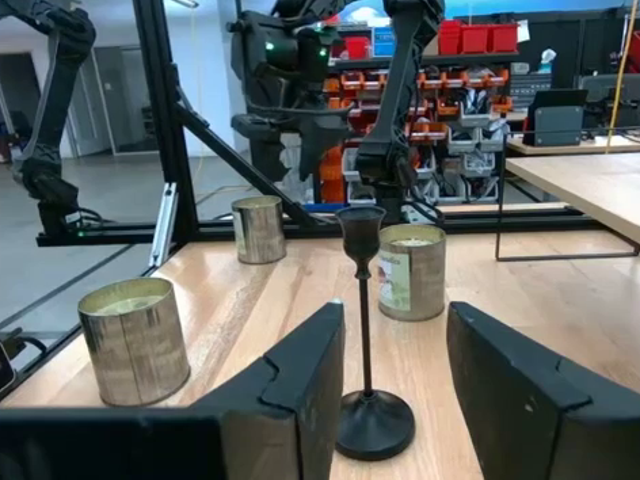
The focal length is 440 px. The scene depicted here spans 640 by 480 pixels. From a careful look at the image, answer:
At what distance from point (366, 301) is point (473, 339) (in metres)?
0.205

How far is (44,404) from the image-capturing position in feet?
1.273

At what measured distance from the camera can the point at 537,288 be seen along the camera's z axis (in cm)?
52.5

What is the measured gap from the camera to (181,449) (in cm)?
3.6

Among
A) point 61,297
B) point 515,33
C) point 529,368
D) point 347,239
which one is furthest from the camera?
point 61,297

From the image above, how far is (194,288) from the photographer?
0.605m

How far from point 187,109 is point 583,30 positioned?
15.114 feet

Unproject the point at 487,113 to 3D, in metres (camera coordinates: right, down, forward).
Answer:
(0.850, -0.642, 2.165)

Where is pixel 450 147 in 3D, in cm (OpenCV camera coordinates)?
(69.0, -48.7, 226.3)

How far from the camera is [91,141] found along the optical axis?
16.523ft

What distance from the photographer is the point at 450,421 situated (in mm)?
328

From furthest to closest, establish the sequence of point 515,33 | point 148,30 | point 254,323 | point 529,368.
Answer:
point 515,33
point 148,30
point 254,323
point 529,368

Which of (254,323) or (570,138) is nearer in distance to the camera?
(254,323)

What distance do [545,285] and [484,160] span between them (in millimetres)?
1848

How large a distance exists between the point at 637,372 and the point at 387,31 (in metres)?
2.133

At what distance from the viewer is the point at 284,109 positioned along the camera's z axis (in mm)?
587

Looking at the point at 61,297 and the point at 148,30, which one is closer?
the point at 148,30

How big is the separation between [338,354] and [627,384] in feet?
1.230

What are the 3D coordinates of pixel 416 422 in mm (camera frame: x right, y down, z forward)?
(75, 140, 329)

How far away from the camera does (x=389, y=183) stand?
731mm

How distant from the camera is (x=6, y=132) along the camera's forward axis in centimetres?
494.6

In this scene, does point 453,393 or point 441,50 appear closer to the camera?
point 453,393

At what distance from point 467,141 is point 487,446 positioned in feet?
7.628
